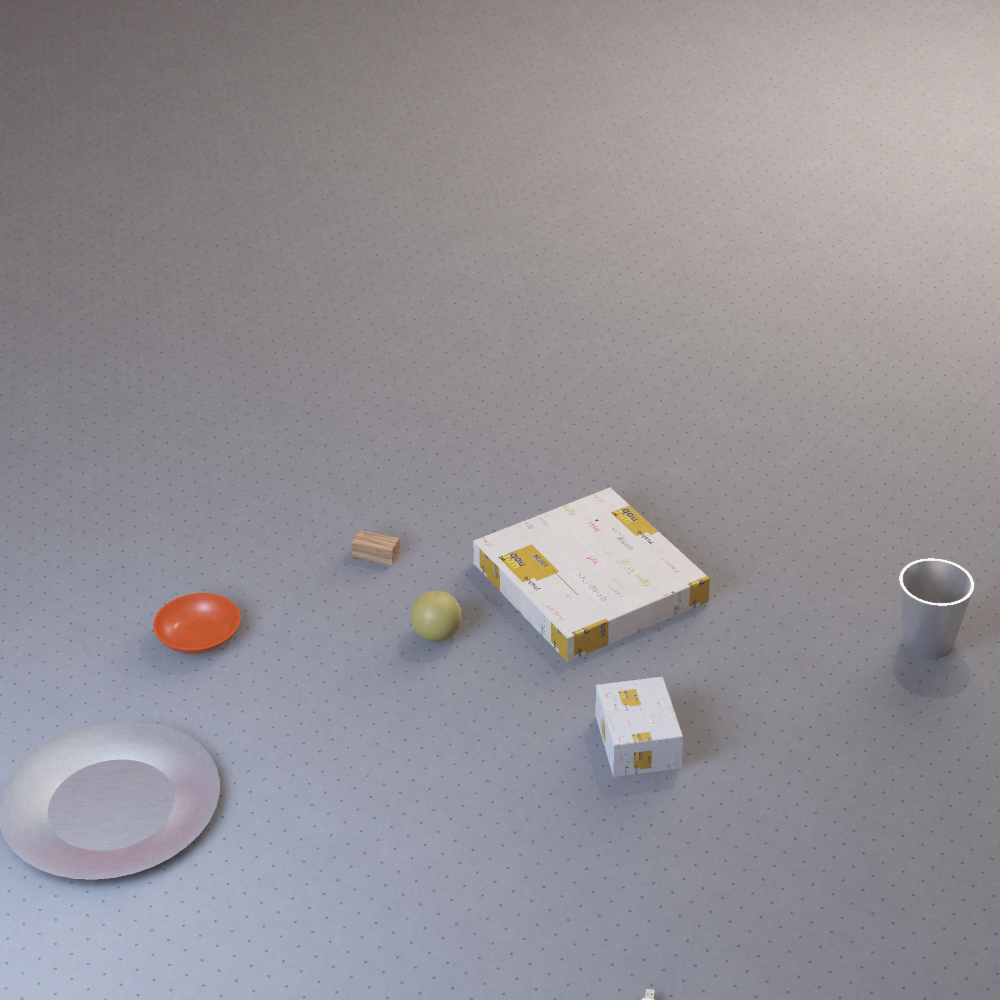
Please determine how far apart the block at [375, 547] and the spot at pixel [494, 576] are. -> 0.5 ft
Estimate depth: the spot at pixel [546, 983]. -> 6.3 ft
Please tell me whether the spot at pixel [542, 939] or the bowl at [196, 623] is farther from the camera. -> the bowl at [196, 623]
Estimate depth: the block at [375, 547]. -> 7.9 ft
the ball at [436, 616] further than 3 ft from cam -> yes
